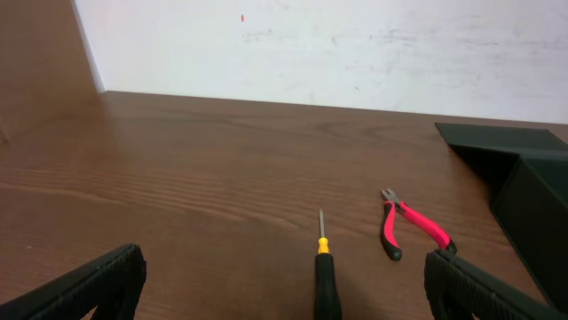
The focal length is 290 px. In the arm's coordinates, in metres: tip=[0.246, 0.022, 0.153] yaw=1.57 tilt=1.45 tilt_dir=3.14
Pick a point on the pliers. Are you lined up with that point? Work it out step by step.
Pliers: at (422, 221)
Spot straight below the gripper: below the image
Error right in the image ≈ 0.157 m
Error up in the image ≈ 0.173 m
Image right, in the arm's axes = (cos(yaw), sin(yaw)) = (cos(1.57), sin(1.57)) = (0.001, 1.000)
Image up, in the arm's axes = (-sin(yaw), cos(yaw)) = (-1.000, 0.001)
Move = error right × image right + error up × image up = 0.157 × (0.001, 1.000) + 0.173 × (-1.000, 0.001) = (-0.173, 0.157) m
Target = tip + move = (0.246, 0.022) + (-0.173, 0.157) = (0.073, 0.179) m
Length of the move = √((-0.173)² + 0.157²) = 0.234 m
Lined up (within 0.02 m)? 0.234 ≥ 0.02, so no
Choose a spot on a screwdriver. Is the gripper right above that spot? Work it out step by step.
Screwdriver: at (326, 268)
Spot straight below the gripper: below the image
Error right in the image ≈ 0.040 m
Error up in the image ≈ 0.110 m
Image right, in the arm's axes = (cos(yaw), sin(yaw)) = (cos(1.57), sin(1.57)) = (0.001, 1.000)
Image up, in the arm's axes = (-sin(yaw), cos(yaw)) = (-1.000, 0.001)
Move = error right × image right + error up × image up = 0.040 × (0.001, 1.000) + 0.110 × (-1.000, 0.001) = (-0.110, 0.040) m
Target = tip + move = (0.246, 0.022) + (-0.110, 0.040) = (0.136, 0.062) m
Length of the move = √((-0.110)² + 0.040²) = 0.117 m
Lined up (within 0.02 m)? 0.117 ≥ 0.02, so no
